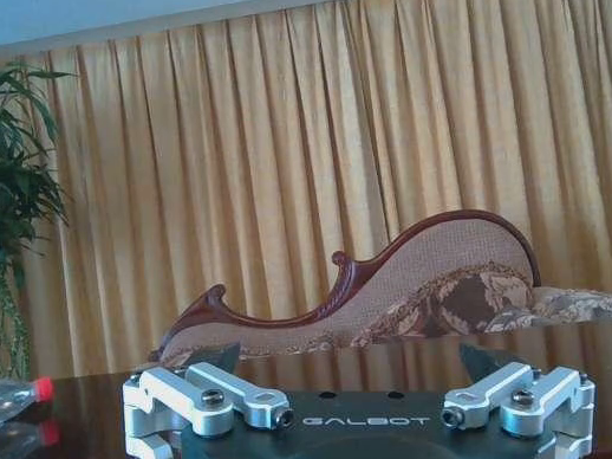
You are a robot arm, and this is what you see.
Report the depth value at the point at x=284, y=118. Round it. 257 cm
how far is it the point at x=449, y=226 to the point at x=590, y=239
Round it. 96 cm
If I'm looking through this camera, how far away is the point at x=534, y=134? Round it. 239 cm
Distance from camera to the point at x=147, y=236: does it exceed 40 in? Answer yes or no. Yes
